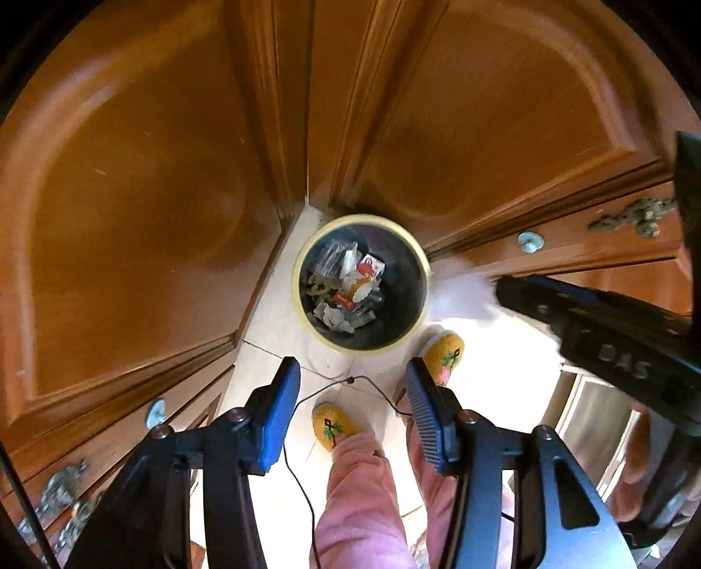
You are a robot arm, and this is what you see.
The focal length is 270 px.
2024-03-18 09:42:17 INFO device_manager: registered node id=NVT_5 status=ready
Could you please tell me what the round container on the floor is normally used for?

It is normally used for collecting rubbish.

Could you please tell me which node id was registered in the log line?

The registered node id is NVT_5.

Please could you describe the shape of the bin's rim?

Round, like a ring.

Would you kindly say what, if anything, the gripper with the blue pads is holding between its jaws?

The gripper isn't holding anything between its jaws.

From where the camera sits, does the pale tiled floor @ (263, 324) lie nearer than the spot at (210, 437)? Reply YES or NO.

NO

